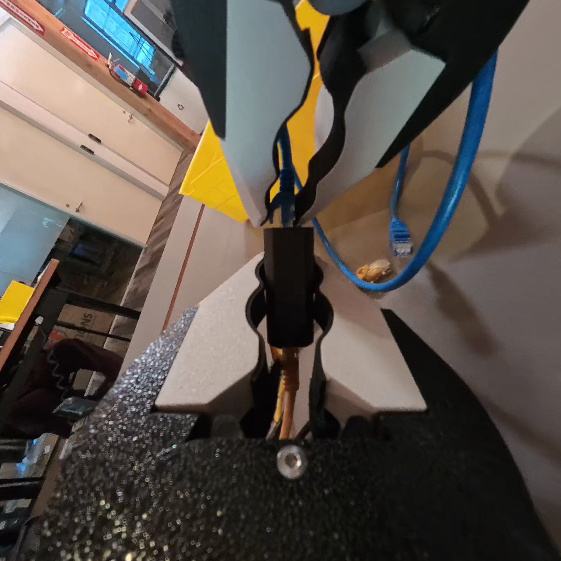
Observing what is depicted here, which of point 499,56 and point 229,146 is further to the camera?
point 499,56

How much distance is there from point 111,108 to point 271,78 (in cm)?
547.3

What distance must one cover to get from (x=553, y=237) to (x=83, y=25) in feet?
20.174

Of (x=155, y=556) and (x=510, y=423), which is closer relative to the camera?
(x=155, y=556)

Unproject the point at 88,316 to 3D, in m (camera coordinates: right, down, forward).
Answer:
(-2.449, 0.465, 3.383)

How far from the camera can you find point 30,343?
128.2 cm

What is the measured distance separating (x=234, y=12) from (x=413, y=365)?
0.104 m

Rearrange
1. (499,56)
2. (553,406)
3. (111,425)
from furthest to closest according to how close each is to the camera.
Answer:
(499,56) → (553,406) → (111,425)

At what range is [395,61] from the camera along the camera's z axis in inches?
3.02

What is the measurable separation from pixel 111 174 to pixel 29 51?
5.420ft

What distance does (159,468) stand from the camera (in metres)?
0.049

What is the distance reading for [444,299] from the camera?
0.563 ft

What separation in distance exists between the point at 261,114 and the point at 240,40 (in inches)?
0.78

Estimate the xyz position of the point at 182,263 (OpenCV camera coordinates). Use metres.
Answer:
(-0.207, -0.037, 0.559)

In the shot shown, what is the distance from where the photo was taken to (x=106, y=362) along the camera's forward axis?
1.621 m

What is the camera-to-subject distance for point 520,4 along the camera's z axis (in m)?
0.067

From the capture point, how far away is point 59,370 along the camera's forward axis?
53.10 inches

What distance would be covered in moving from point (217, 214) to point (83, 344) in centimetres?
150.2

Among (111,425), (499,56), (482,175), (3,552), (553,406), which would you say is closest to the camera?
(111,425)

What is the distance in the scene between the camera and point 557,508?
107mm

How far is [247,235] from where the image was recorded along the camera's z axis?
1.330 ft

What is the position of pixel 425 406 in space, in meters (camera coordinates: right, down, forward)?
(0.036, 0.031, 0.061)

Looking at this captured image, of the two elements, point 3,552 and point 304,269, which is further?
point 3,552
